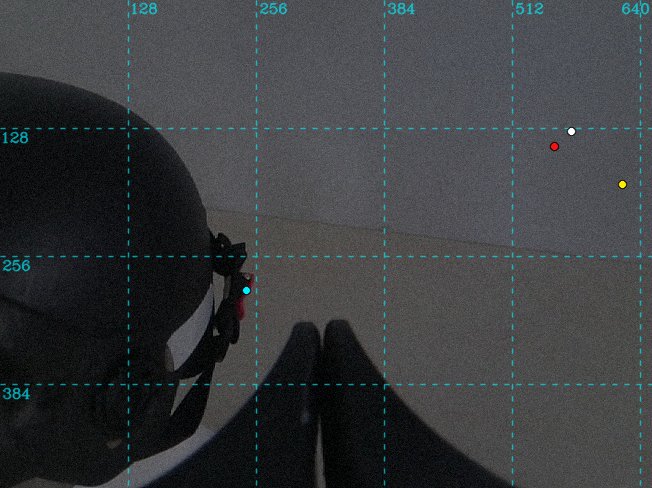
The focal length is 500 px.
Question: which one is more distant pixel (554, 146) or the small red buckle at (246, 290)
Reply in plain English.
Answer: Pixel (554, 146) is the farther one.

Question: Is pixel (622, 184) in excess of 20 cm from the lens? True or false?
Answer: True.

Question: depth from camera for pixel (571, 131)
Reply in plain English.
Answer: Approximately 50.9 cm.

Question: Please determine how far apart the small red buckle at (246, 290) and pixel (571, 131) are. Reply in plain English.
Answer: Straight line: 38.4 cm.

